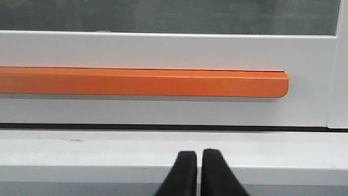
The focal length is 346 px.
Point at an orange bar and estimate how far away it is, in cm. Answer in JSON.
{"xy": [129, 82], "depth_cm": 35.9}
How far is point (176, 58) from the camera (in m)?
0.38
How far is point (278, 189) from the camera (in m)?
0.35
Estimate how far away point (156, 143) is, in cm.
36.2
